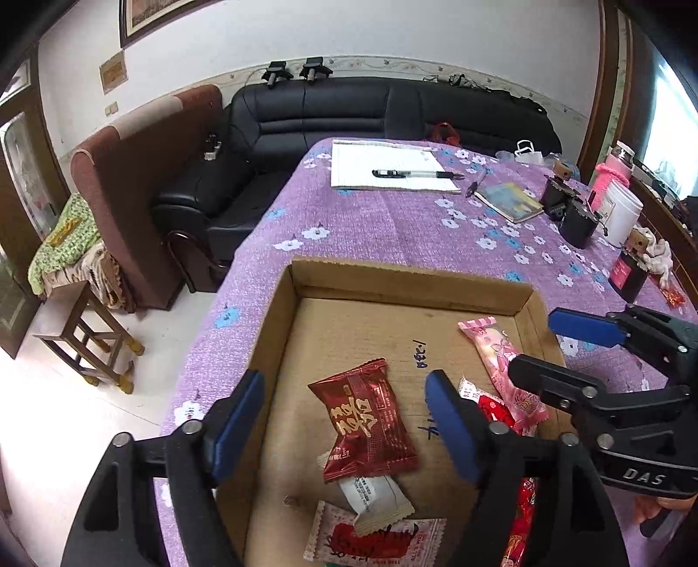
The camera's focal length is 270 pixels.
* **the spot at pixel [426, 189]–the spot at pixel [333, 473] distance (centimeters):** 36.0
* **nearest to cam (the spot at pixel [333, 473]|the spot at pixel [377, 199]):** spot at pixel [333, 473]
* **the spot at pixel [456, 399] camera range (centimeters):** 8.6
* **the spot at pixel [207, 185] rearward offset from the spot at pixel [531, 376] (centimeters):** 82.6
